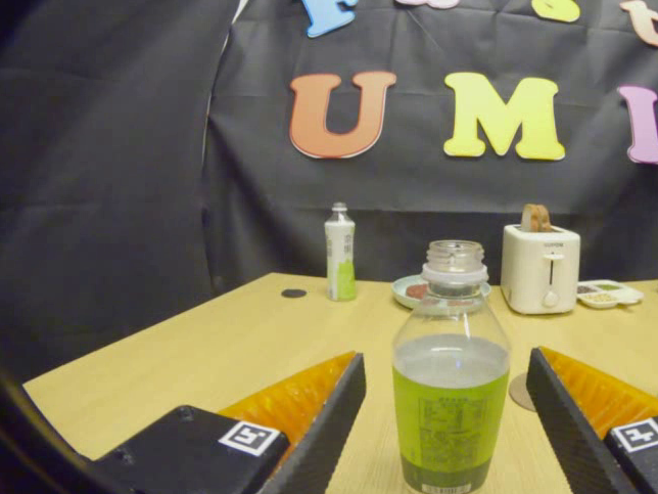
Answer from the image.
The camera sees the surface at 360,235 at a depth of 34.1 inches.
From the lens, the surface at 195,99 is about 33.8 inches away.
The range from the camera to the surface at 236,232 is 37.7 inches.
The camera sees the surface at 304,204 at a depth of 35.4 inches.
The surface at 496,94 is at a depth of 28.8 inches.
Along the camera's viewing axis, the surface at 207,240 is 37.6 inches out.
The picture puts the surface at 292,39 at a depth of 35.0 inches.
